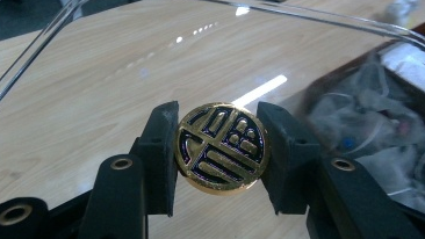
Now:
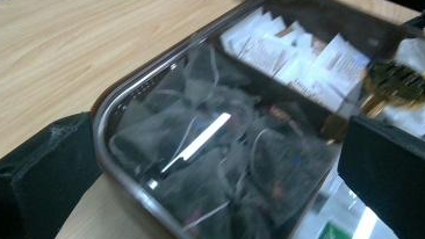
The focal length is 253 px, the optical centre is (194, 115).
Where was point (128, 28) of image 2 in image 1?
[277, 33]
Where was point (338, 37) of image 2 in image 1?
out of view
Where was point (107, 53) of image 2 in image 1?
[262, 52]
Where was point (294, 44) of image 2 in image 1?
out of view
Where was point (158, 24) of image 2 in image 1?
[302, 34]
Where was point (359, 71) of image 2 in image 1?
out of view
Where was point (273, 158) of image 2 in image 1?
out of view
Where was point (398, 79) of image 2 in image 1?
moved
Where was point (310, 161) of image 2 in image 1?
out of view
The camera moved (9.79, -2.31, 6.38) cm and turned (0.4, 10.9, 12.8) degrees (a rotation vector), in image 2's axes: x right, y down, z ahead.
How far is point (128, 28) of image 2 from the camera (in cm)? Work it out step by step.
In image 1: (277, 33)
Lens distortion: small
Without the rotation = (277, 33) rotated by (-0.4, -10.9, -12.8) degrees = (208, 27)
Parallax in x = 208 - 128 = 80 px
Pixels from centre = 208 - 194 = 14 px
Depth = (focal length × move right - pixels from centre × move ahead) / parallax = (253 × 9.79 - 14 × 6.38) / 80 = (2476.87 - 89.32) / 80 = 2387.55 / 80 = 29.8 cm
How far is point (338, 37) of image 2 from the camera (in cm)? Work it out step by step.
In image 1: out of view, so can't triangulate
Depth by eye ≈ 24.6 cm
